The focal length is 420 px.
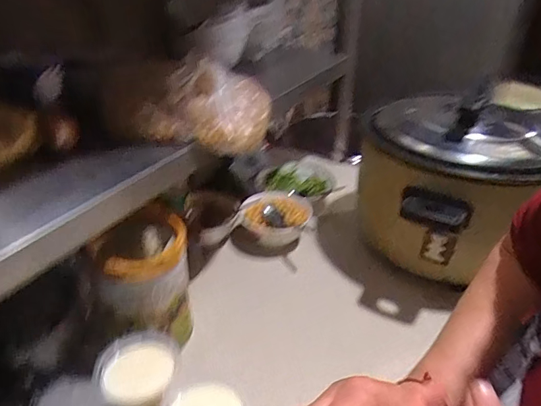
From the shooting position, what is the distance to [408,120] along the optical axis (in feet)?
2.559

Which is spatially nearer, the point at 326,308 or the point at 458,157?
the point at 458,157

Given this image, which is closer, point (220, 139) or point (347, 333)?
point (220, 139)

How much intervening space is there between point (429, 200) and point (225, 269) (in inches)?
15.04

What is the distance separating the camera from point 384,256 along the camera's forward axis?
30.12 inches

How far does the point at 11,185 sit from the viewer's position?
51.5 cm

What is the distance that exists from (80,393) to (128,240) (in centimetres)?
21.3

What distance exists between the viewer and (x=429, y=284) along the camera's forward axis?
0.717 m

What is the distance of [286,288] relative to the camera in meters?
0.771

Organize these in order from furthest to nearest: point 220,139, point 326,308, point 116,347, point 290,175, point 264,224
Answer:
point 290,175 > point 264,224 > point 326,308 > point 220,139 > point 116,347

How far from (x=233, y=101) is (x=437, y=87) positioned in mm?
430

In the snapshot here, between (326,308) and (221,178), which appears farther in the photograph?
(221,178)

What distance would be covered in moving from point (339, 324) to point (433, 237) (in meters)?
0.212

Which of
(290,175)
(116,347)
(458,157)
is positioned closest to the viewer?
(116,347)

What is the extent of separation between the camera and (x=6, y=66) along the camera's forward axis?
0.575 meters

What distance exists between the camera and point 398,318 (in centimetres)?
69.6

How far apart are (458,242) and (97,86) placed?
61.8 cm

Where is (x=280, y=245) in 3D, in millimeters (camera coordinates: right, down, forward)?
(19, 82, 814)

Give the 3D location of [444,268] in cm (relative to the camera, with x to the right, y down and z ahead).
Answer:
(28.4, 10.7, 69.8)

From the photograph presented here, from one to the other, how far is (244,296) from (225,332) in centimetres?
7.2

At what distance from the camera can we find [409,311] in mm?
699

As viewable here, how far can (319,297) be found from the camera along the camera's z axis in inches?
29.59

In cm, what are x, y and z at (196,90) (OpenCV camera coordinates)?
(-10.4, -15.7, 59.1)
